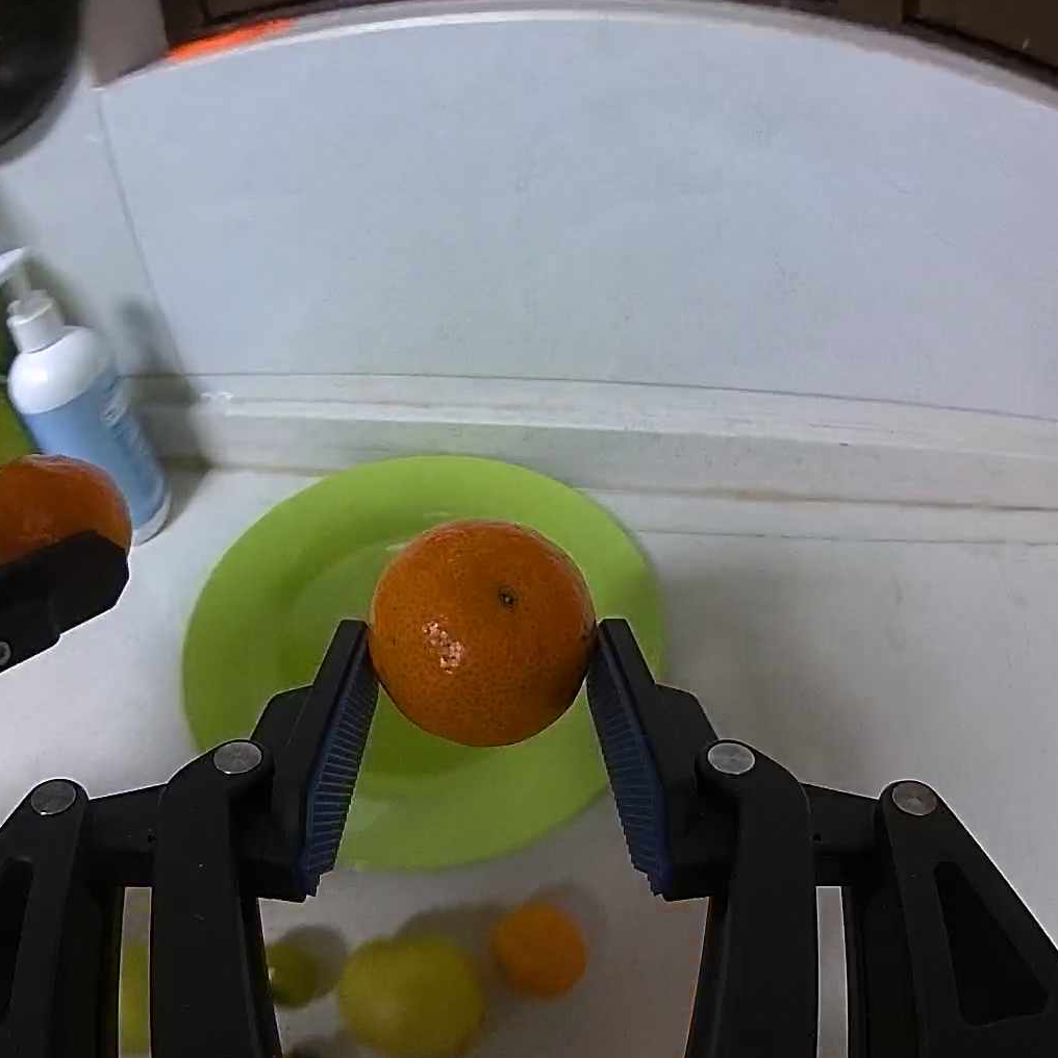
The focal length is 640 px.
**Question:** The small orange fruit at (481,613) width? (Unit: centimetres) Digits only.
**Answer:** 3.9

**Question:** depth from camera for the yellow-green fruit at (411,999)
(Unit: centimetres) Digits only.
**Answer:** 14.3

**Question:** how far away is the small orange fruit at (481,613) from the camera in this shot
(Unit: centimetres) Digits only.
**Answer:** 10.2

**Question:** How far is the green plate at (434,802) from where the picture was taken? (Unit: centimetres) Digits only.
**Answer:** 22.6

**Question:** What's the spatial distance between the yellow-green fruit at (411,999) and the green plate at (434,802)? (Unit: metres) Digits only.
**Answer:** 0.088

